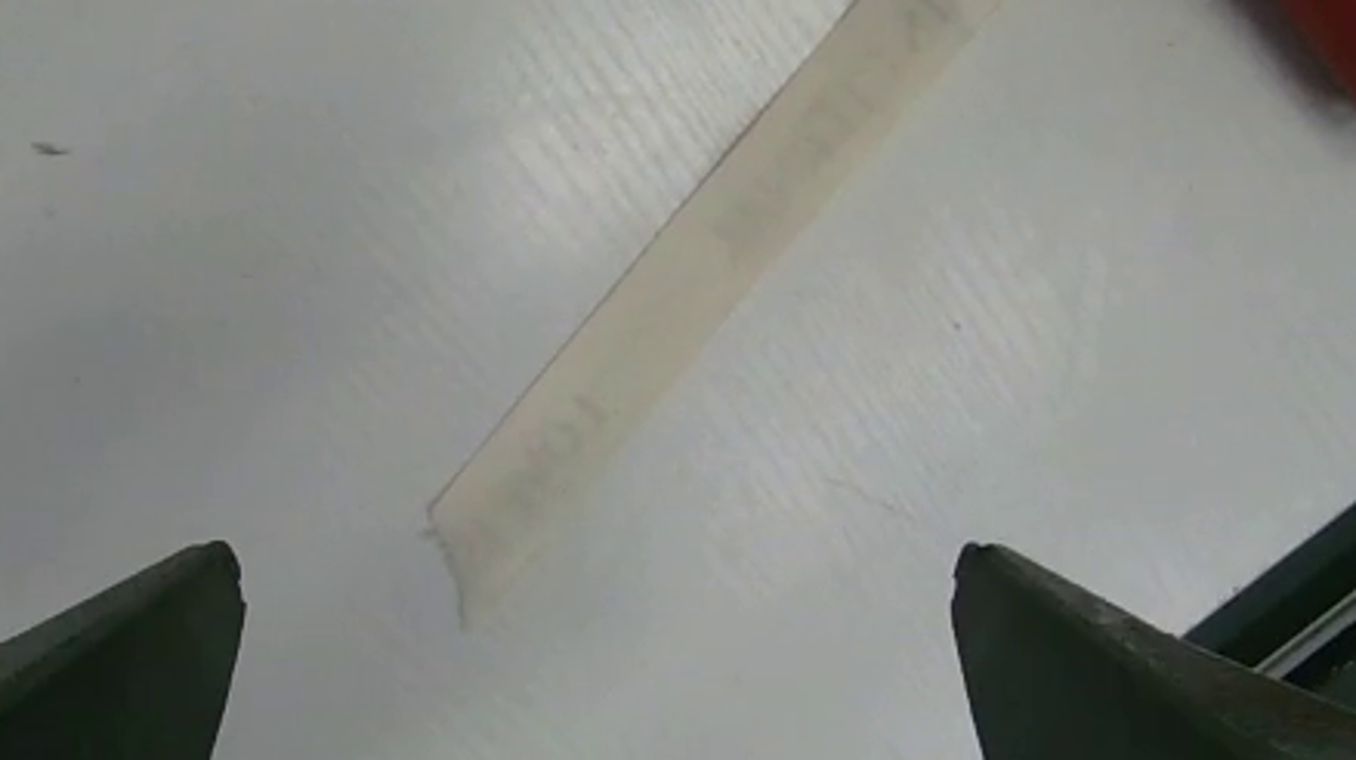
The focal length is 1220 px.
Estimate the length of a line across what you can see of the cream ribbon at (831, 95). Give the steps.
True size: about 2.6 cm
Endpoints: (802, 69), (882, 141)
Apparent size = sqrt((882 - 802)^2 + (141 - 69)^2) = 108 px
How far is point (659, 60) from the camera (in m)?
0.27
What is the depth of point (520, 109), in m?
0.27
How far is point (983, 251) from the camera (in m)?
0.29
